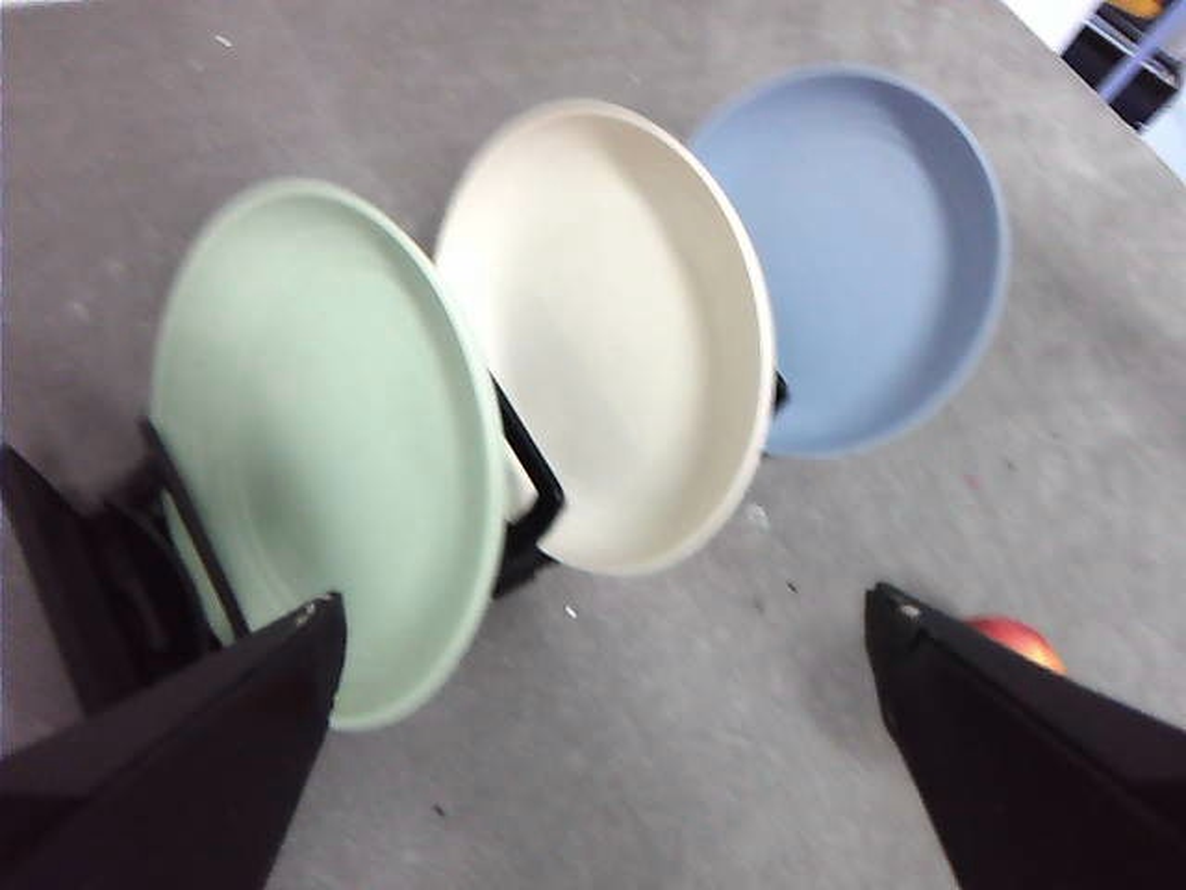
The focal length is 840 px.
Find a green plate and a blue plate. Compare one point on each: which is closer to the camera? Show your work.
Green plate: pixel (323, 412), depth ≈ 34.9 cm
Blue plate: pixel (862, 193), depth ≈ 44.6 cm
Depths: 34.9 < 44.6
Closer to the camera: green plate
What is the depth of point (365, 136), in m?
0.547
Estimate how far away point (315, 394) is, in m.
0.350
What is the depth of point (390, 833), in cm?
36.3
